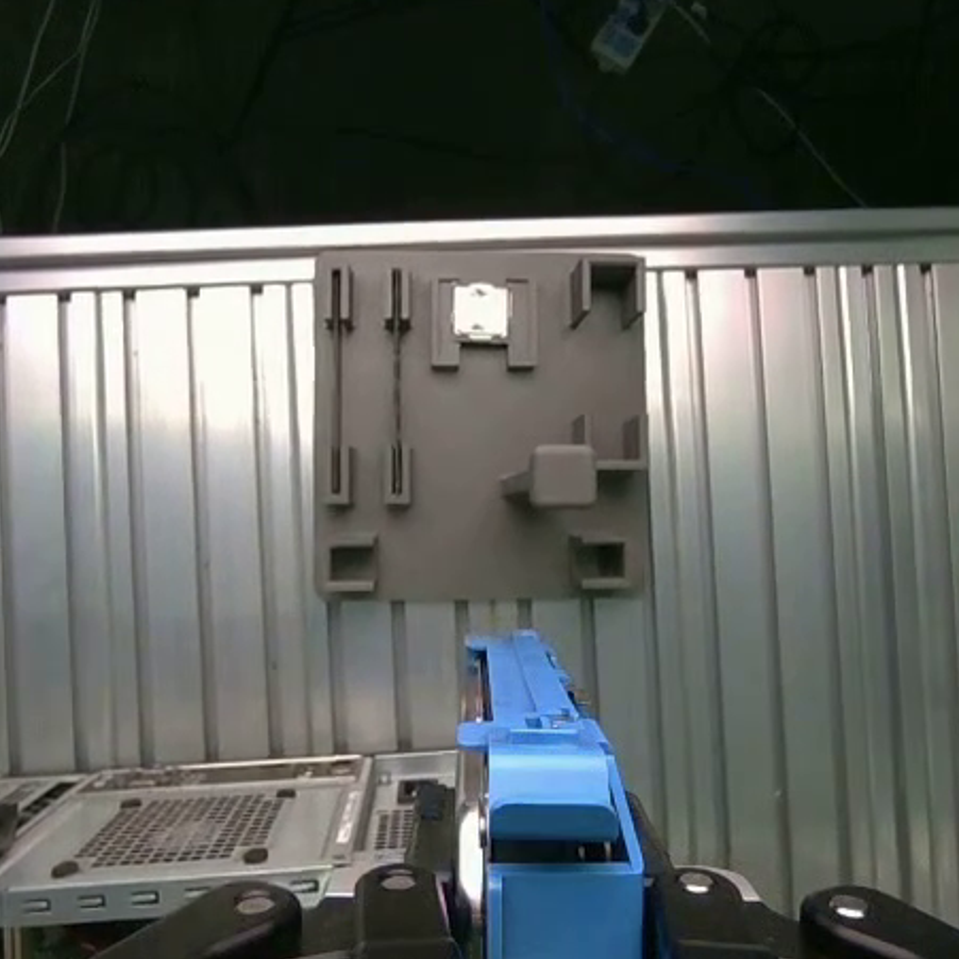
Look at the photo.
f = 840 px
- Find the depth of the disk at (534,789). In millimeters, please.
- 119 mm
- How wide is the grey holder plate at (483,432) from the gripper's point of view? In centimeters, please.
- 20.2 cm
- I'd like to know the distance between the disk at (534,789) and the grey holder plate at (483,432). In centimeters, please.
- 41.5 cm
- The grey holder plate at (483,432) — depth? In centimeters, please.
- 52.6 cm
